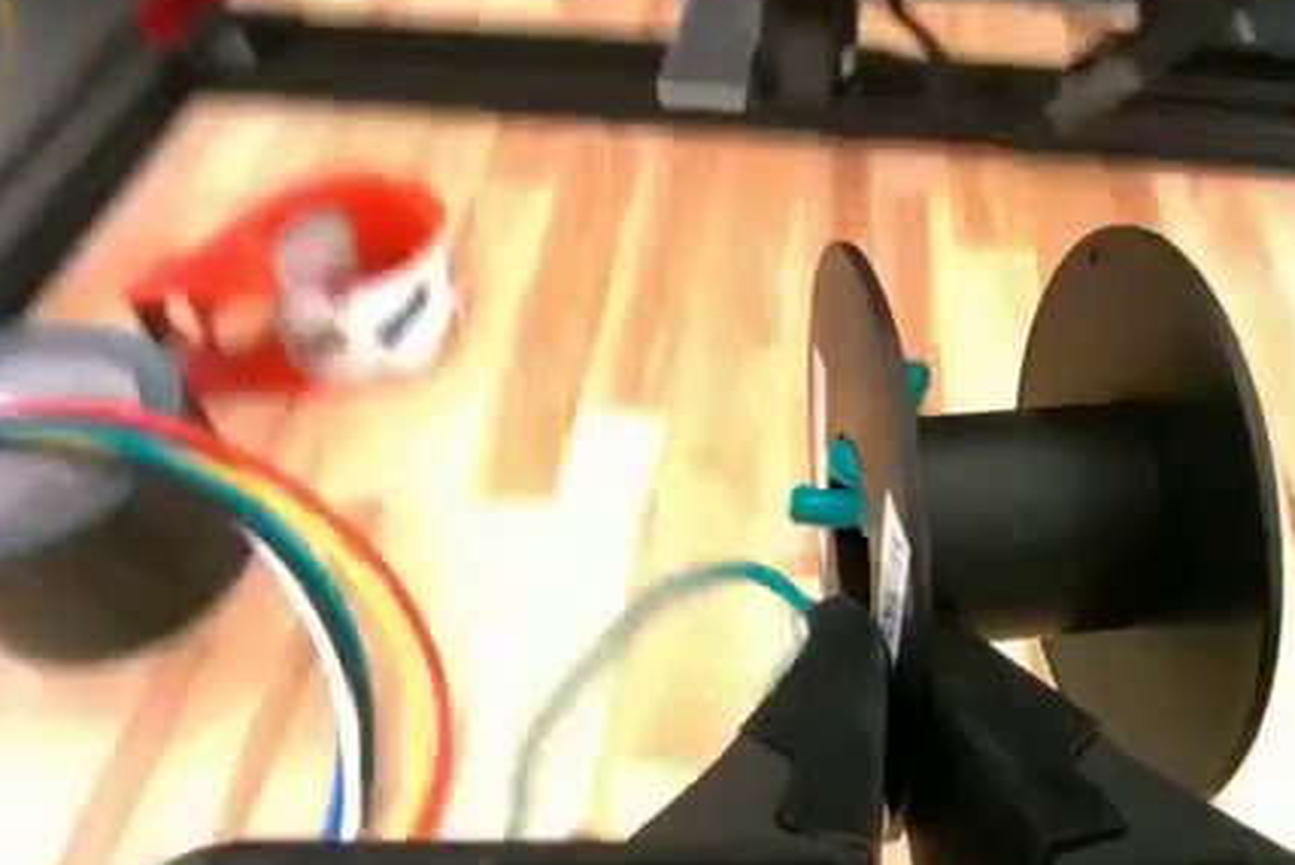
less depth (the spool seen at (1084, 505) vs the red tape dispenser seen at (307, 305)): the spool
